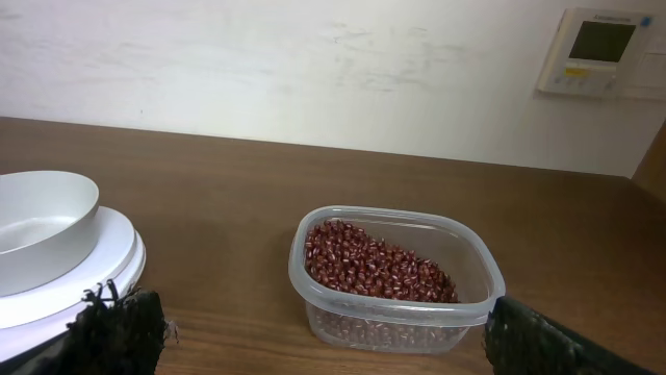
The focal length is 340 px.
Operator: Guess how far the spot at pixel (438,226) is from the lens.
[A] 12.3 inches
[B] 8.4 inches
[C] 18.0 inches
Robot: [A] 12.3 inches
Operator: Guess how far the spot at pixel (148,53) is from the lens.
[A] 10.9 inches
[B] 45.2 inches
[C] 22.2 inches
Robot: [C] 22.2 inches
Operator: Guess how far the spot at pixel (204,121) is from the lens.
[A] 35.5 inches
[B] 16.7 inches
[C] 24.3 inches
Robot: [C] 24.3 inches
Operator: Guess how far the spot at pixel (388,124) is from the lens.
[A] 24.0 inches
[B] 77.2 inches
[C] 43.0 inches
[D] 13.4 inches
Robot: [A] 24.0 inches
Operator: Guess how far the spot at pixel (310,155) is from the lens.
[A] 35.4 inches
[B] 10.1 inches
[C] 15.3 inches
[D] 23.3 inches
Robot: [D] 23.3 inches
Operator: Guess how far the spot at pixel (595,82) is from the lens.
[A] 21.7 inches
[B] 12.2 inches
Robot: [A] 21.7 inches
Operator: Depth of the spot at pixel (39,282) from the viewer?
[A] 9.6 inches
[B] 6.2 inches
Robot: [A] 9.6 inches
Operator: distance from the spot at pixel (148,53) to the spot at pixel (39,282)?
[A] 17.4 inches
[B] 34.5 inches
Robot: [A] 17.4 inches
